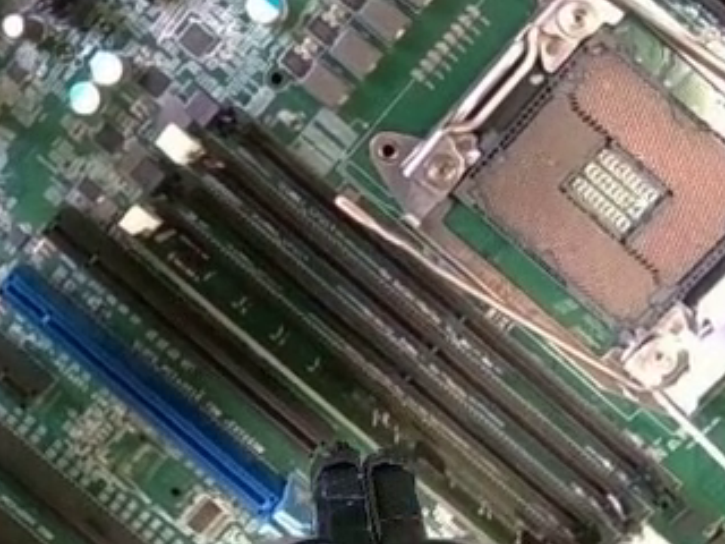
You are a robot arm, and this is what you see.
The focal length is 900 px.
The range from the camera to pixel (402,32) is 21.2 cm.
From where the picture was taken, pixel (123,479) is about 24.2 cm away.
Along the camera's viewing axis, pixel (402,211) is 22.2 cm out.
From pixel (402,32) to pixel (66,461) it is 14.5 cm.
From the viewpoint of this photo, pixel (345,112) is 21.8 cm away.
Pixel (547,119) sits 21.5 cm from the camera.
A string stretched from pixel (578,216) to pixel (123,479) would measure 13.9 cm.
